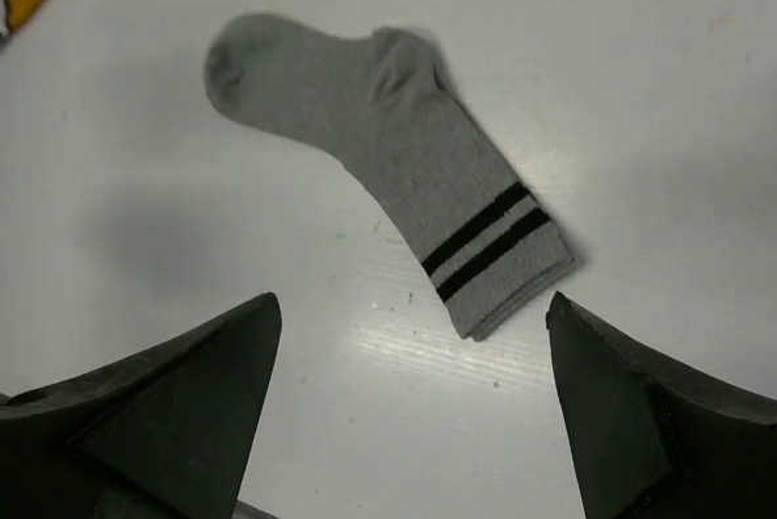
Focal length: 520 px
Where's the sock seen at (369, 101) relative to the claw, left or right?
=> left
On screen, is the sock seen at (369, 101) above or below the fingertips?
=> above
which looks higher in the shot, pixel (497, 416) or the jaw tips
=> the jaw tips
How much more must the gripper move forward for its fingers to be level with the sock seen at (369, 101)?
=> 208 mm
